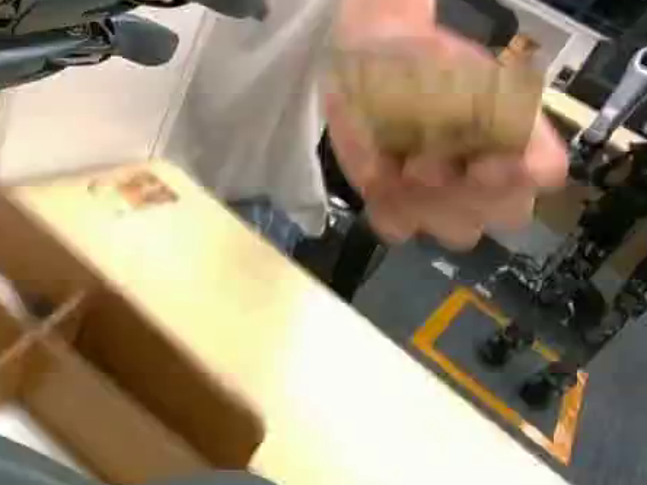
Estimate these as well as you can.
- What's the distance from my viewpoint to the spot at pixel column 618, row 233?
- 207.7 cm
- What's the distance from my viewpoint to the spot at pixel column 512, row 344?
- 230.6 cm
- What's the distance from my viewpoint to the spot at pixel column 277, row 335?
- 51.0 cm
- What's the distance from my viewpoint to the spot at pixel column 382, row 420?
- 49.3 cm
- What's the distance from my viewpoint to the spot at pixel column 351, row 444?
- 45.4 cm
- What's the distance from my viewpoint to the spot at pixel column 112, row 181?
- 56.8 cm
